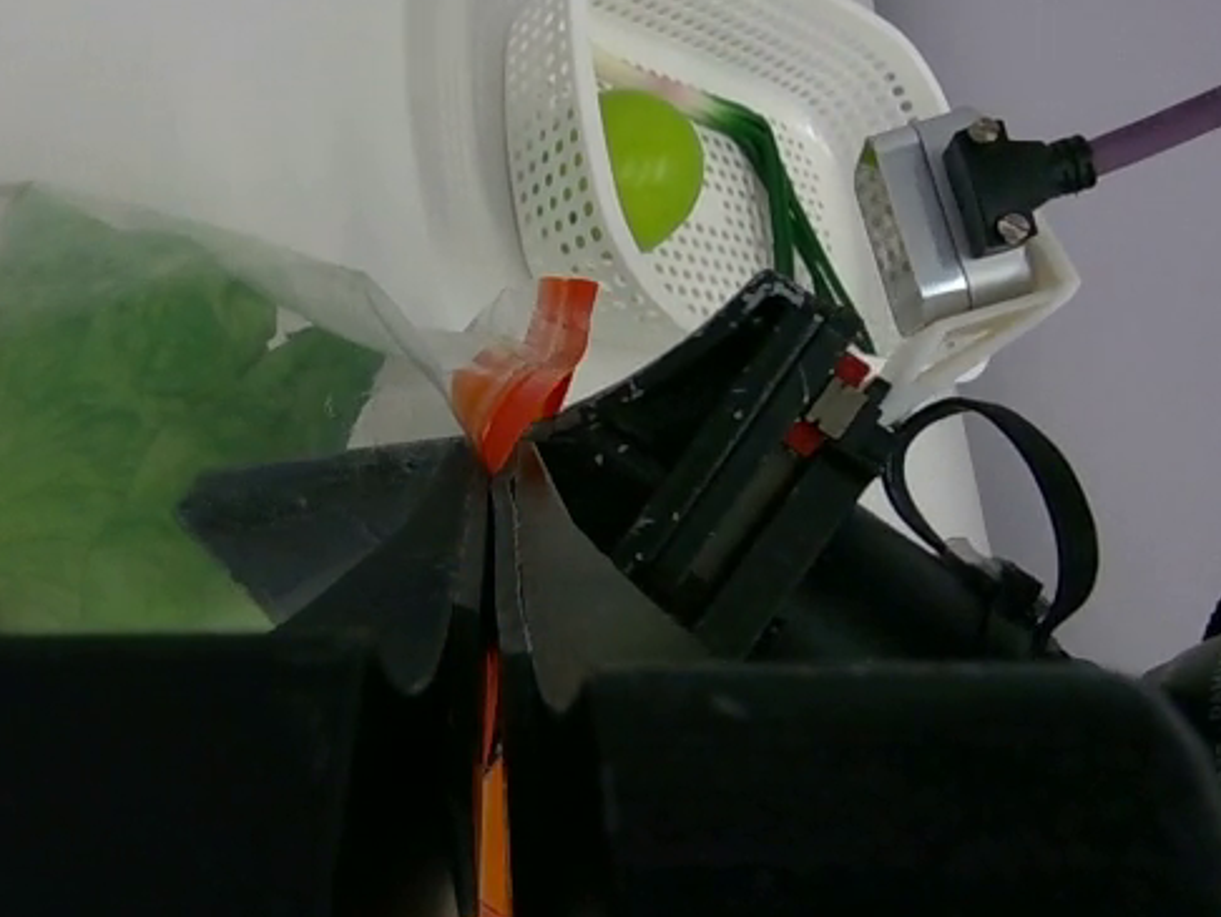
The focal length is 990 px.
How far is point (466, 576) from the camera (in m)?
0.092
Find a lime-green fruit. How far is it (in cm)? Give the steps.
Pixel: (654, 146)
Opposite edges: (641, 91), (672, 231)
Span in the image = √((672 - 641)² + (231 - 91)²) = 143 px
Actual span ≈ 6.8 cm
Distance = focal length · actual span / span in the image = 990 · 6.8 / 143 = 47.1 cm
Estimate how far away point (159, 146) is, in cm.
38.4
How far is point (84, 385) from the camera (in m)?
0.331
